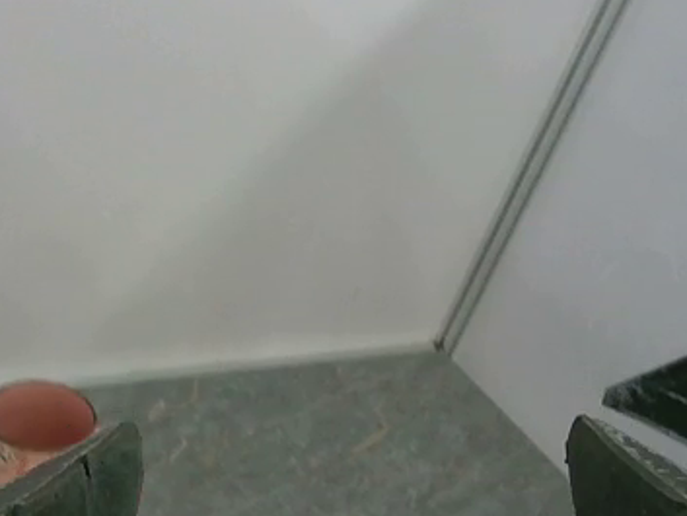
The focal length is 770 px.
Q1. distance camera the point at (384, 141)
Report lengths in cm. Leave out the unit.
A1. 93.1

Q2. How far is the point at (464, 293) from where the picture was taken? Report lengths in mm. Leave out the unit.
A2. 1179

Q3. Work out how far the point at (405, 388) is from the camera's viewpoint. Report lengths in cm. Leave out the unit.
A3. 105.2

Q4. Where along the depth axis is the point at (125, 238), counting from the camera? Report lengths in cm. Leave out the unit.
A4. 80.9

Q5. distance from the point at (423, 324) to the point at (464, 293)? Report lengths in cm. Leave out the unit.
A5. 7.9

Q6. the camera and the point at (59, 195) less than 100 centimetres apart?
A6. Yes

